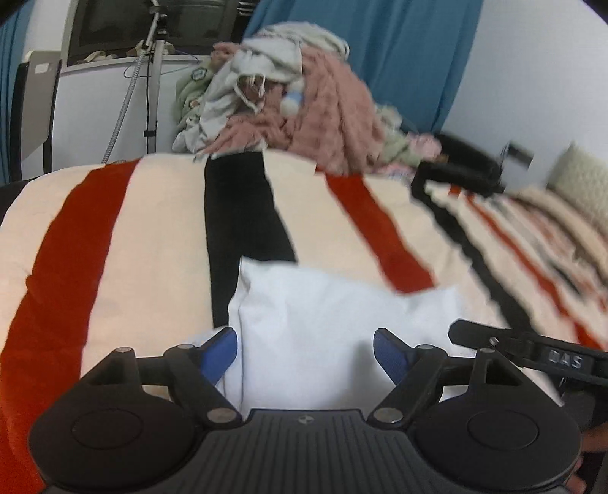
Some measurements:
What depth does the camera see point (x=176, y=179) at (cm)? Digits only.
37.8
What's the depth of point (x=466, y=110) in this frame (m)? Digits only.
1.577
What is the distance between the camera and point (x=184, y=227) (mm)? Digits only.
313
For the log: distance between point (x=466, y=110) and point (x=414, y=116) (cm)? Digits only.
40.9
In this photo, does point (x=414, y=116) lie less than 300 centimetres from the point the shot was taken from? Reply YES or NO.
YES.
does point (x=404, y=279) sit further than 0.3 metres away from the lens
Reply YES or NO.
YES.
